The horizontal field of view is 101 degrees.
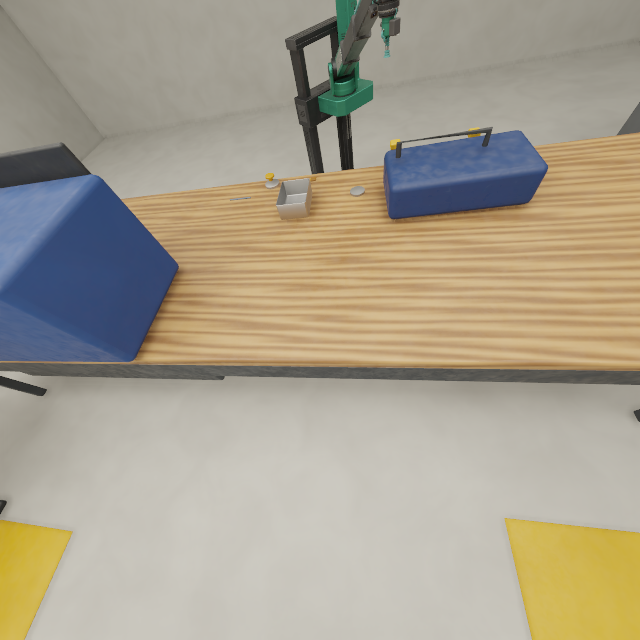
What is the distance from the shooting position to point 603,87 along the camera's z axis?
312.2cm

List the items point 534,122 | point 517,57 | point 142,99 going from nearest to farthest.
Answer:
point 534,122
point 517,57
point 142,99

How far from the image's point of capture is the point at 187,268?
1.35 meters

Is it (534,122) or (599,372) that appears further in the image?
(534,122)

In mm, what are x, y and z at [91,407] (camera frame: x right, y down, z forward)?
(-1757, 673, 2009)

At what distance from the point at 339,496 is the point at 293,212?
1.56 m

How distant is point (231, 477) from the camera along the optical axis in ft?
5.19

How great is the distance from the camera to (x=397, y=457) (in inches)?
58.63

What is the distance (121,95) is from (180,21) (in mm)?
1722

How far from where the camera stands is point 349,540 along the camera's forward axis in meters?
1.33

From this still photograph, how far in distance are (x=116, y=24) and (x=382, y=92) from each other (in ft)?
13.29

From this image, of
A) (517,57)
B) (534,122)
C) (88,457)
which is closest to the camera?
(88,457)

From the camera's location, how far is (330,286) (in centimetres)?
112.2

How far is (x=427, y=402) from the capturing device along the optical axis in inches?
63.60

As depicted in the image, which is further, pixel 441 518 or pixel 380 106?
pixel 380 106

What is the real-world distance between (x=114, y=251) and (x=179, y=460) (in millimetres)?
1364

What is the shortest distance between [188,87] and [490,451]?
20.814 feet

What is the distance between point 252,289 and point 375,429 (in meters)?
1.10

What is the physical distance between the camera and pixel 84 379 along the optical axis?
2161 millimetres

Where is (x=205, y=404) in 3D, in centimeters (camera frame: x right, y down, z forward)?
(-81.6, 60.2, 186.1)

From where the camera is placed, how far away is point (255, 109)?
4.59 meters

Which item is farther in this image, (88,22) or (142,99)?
(142,99)

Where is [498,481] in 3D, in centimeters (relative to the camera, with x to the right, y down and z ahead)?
(92.7, 83.8, 135.6)
